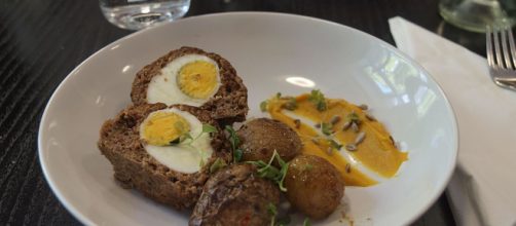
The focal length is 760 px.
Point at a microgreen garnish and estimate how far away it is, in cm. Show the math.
Pixel: (272, 170)
Endpoints: (248, 161), (284, 178)
Size in pixels = sqrt((284 - 248)**2 + (178 - 161)**2) = 40 px
Real size ~ 2.3 cm
Depth = focal length * real size / size in pixels = 760 * 2.3 / 40 = 43.7 cm
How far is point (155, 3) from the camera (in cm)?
67.5
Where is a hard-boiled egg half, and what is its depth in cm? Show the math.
Pixel: (176, 140)
Endpoints: (145, 118), (207, 160)
Size in pixels = sqrt((207 - 145)**2 + (160 - 118)**2) = 75 px
Real size ~ 4.7 cm
Depth = focal length * real size / size in pixels = 760 * 4.7 / 75 = 47.6 cm
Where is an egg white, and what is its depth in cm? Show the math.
Pixel: (182, 150)
Endpoints: (140, 136), (211, 154)
Size in pixels = sqrt((211 - 140)**2 + (154 - 136)**2) = 73 px
Real size ~ 4.5 cm
Depth = focal length * real size / size in pixels = 760 * 4.5 / 73 = 46.8 cm
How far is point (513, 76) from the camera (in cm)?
58.8
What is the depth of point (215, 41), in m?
0.600
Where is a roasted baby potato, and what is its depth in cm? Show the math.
Pixel: (267, 140)
Endpoints: (238, 137), (301, 145)
Size in pixels = sqrt((301 - 238)**2 + (145 - 137)**2) = 64 px
Real size ~ 4.0 cm
Depth = focal length * real size / size in pixels = 760 * 4.0 / 64 = 47.5 cm
